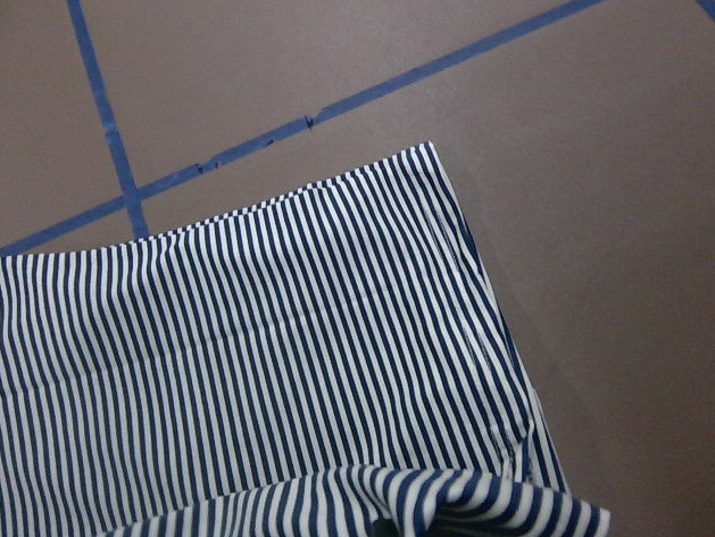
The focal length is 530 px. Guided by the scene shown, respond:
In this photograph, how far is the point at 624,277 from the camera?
28.9 cm

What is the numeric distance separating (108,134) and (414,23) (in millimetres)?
226

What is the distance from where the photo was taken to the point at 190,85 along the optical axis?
1.218ft

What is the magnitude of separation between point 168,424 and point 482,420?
168 millimetres

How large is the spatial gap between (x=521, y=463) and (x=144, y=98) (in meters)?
0.337

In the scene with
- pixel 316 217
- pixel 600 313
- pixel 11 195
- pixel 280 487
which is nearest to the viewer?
pixel 280 487

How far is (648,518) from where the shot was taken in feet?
0.816

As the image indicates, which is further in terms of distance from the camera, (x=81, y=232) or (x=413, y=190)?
(x=81, y=232)

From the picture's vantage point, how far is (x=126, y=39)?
1.291ft

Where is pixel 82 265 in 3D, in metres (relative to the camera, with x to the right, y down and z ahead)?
(-0.169, -0.002, 0.323)

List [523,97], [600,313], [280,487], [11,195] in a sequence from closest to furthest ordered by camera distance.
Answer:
1. [280,487]
2. [600,313]
3. [523,97]
4. [11,195]

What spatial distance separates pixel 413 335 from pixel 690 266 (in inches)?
6.15

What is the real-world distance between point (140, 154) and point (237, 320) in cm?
14.3

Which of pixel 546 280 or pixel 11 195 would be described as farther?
pixel 11 195

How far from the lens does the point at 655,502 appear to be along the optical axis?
251 mm

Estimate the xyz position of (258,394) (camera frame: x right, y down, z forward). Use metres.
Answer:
(-0.054, 0.069, 0.287)

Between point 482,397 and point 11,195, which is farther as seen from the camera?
point 11,195

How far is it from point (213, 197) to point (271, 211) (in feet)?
0.145

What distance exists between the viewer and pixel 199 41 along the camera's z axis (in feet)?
1.260

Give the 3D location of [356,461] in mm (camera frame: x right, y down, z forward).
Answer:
(-1, 99, 270)

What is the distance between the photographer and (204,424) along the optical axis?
0.285m

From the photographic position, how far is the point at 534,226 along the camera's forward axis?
0.999 feet

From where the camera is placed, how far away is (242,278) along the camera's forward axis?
1.010 ft
